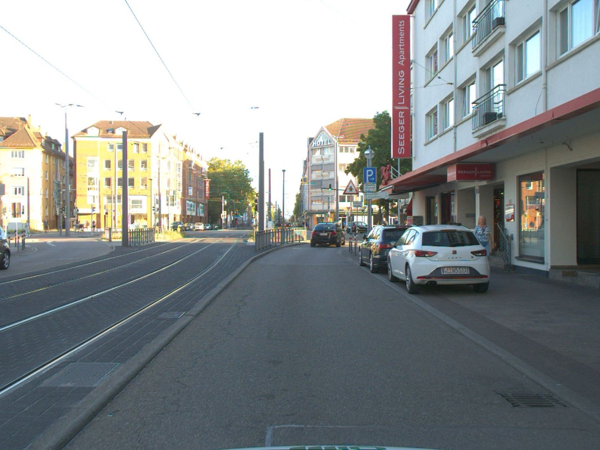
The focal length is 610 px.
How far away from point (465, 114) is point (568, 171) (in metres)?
9.35

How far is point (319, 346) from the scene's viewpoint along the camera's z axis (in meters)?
7.61

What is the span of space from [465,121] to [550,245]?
8.77m

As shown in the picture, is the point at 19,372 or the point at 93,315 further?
the point at 93,315

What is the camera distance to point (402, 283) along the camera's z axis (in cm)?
1521

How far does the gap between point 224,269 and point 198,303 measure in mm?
7776

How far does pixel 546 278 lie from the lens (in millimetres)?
15580

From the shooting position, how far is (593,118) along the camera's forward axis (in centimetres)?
1194

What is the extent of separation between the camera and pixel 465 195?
81.3 feet

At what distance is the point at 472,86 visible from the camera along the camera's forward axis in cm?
2435

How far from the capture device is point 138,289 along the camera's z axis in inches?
519

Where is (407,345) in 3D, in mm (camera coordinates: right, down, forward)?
(1376, 1471, 7743)

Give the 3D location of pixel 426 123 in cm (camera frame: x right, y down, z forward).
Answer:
(648, -495, 3084)

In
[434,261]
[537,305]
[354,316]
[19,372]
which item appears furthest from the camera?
[434,261]

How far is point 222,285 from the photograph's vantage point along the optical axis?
14123 millimetres

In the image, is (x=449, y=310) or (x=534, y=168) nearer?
(x=449, y=310)

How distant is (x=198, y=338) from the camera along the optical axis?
811 cm

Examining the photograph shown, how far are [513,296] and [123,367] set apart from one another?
8.70 meters

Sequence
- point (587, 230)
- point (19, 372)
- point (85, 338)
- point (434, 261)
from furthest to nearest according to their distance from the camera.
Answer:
point (587, 230)
point (434, 261)
point (85, 338)
point (19, 372)

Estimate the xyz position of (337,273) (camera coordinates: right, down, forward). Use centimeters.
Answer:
(114, 140, 1851)

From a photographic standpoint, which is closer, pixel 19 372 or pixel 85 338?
pixel 19 372

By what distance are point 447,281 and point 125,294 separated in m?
6.69

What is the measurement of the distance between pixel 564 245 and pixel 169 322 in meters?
11.4
